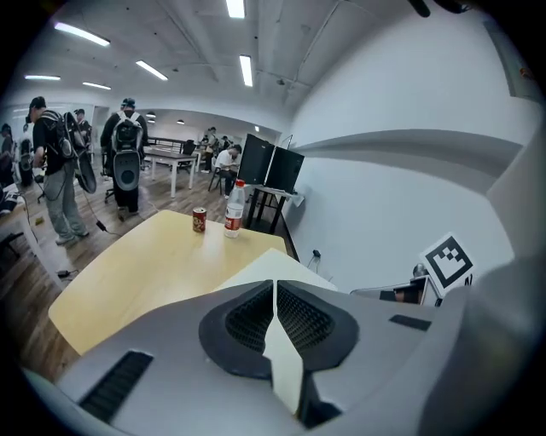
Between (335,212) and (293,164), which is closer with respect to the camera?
(335,212)

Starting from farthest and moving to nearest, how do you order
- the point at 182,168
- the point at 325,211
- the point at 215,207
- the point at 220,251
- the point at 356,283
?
the point at 182,168 → the point at 215,207 → the point at 325,211 → the point at 356,283 → the point at 220,251

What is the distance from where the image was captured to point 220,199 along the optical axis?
2.570 metres

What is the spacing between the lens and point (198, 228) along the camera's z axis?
0.458 m

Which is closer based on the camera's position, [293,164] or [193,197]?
[293,164]

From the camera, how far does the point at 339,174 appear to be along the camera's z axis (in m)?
1.146

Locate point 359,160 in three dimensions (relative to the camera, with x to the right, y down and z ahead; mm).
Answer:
(720, -477, 909)

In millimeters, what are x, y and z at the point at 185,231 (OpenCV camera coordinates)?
(-345, 55, 448)

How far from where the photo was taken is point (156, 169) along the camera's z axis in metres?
3.188

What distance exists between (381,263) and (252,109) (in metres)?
4.819

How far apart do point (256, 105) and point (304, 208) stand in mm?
3918

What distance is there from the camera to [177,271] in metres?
0.295

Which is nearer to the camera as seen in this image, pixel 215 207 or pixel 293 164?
pixel 293 164

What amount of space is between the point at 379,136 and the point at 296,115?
3445 mm

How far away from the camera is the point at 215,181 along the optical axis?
11.319 feet

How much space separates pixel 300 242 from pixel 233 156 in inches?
90.31

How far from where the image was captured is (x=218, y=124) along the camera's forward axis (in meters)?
3.781

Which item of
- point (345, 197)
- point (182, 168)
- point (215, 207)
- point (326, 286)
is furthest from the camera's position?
point (182, 168)

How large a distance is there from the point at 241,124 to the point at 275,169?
3.755 m

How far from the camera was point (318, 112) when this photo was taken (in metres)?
1.587

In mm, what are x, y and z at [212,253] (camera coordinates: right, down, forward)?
(-203, 122, 401)

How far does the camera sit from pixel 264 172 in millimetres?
1397

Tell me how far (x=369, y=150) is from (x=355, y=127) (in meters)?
0.217
